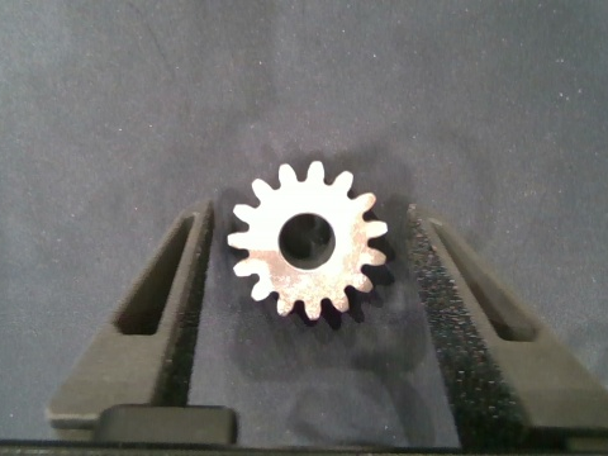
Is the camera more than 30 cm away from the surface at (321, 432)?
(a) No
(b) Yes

(a) No

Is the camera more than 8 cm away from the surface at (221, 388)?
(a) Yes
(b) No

(a) Yes

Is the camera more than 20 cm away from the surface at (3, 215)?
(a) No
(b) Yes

(a) No

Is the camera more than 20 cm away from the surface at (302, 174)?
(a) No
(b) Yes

(a) No

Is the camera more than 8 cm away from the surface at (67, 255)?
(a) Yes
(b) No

(a) Yes

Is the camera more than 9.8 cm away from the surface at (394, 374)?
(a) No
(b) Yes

(b) Yes

